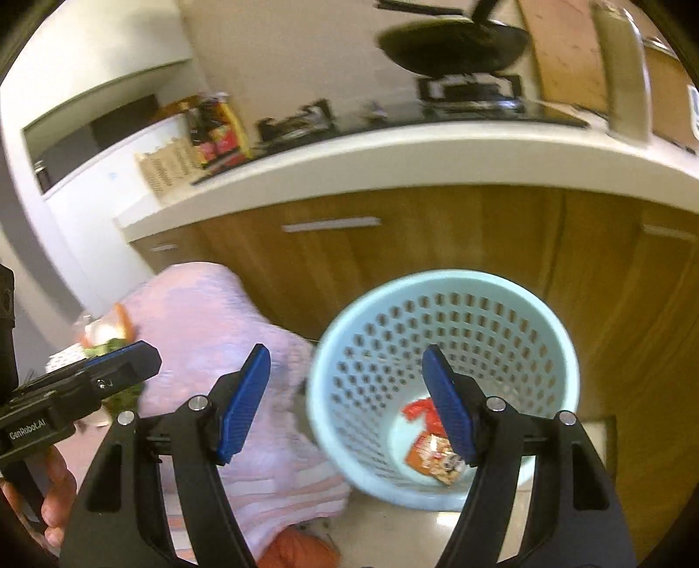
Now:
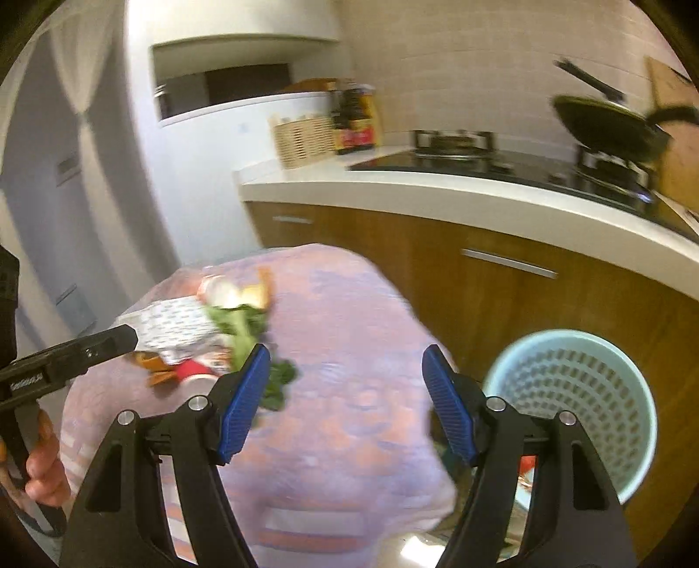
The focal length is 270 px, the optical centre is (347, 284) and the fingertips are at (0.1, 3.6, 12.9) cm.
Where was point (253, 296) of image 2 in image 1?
[119, 329]
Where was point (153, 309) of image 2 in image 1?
[52, 360]
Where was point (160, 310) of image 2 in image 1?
[55, 361]
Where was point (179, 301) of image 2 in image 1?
[68, 350]
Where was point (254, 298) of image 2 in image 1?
[119, 330]
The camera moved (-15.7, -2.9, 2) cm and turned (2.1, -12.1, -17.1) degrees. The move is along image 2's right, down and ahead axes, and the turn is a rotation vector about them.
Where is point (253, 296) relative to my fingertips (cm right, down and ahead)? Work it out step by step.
Match in image 1: (119, 329)
Lens distortion: too large to triangulate
Estimated depth ≈ 35.0 cm
Right of the camera ≈ -12.7 cm
Down from the camera ≈ 1.7 cm
From the fingertips = (right, down, depth) − fingertips = (-12.7, 1.7, 35.0) − (0.1, 3.6, 12.9) = (-12.8, -1.9, 22.1) cm
If I closed now, would that point be between the fingertips? no
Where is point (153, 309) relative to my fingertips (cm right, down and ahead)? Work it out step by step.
Match in image 1: (52, 360)
Lens distortion: too large to triangulate
Estimated depth ≈ 24.6 cm
Right of the camera ≈ -21.8 cm
Down from the camera ≈ 2.8 cm
From the fingertips = (right, down, depth) − fingertips = (-21.8, 2.8, 24.6) − (0.1, 3.6, 12.9) = (-21.9, -0.8, 11.7) cm
If I closed now, would that point be between the fingertips? no
